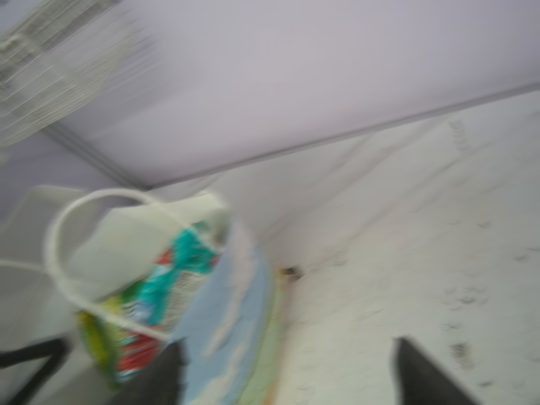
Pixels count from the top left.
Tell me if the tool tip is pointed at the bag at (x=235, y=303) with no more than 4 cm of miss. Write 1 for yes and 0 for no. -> 0
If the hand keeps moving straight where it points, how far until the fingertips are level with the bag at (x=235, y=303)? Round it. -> ~11 cm.
